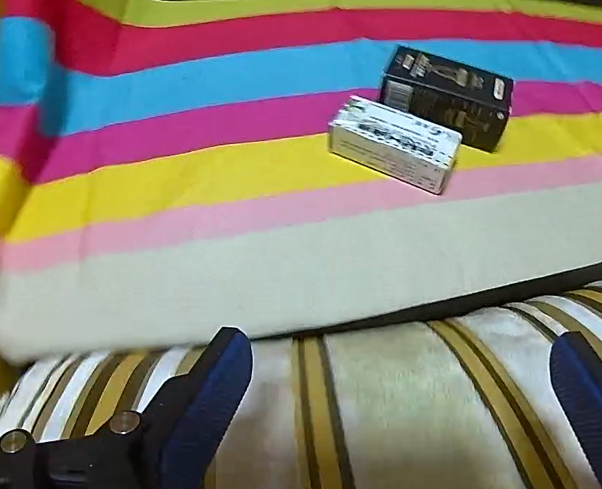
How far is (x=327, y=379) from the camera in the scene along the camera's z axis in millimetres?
164

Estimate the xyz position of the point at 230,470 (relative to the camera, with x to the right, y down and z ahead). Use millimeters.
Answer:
(-26, 73, 128)

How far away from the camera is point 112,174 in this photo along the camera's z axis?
0.850 ft

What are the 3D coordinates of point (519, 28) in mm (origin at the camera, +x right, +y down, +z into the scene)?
(209, -216, 356)

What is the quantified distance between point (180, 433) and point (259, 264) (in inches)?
5.79

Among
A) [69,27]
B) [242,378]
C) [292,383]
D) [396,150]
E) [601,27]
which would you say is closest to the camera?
[242,378]

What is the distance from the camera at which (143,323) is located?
0.209 metres

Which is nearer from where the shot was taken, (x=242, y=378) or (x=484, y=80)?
(x=242, y=378)

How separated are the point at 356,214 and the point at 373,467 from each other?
0.143 meters

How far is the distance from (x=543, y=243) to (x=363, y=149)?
4.68 inches

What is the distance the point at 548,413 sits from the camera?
0.426 ft

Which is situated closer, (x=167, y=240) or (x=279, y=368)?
(x=279, y=368)

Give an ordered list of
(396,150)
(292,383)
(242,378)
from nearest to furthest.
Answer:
1. (242,378)
2. (292,383)
3. (396,150)

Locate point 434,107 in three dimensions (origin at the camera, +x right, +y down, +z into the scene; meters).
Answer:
(0.080, -0.084, 0.249)

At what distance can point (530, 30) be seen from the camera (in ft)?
1.170

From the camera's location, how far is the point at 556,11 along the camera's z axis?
1.266 ft

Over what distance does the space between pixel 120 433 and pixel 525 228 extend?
230 mm

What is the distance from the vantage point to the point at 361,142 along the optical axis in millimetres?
241

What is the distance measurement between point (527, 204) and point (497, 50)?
17.8 cm

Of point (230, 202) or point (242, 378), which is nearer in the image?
point (242, 378)

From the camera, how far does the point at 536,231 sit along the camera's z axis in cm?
22.8

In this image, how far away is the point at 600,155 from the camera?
0.259 metres

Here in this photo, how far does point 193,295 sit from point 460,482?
15.0cm
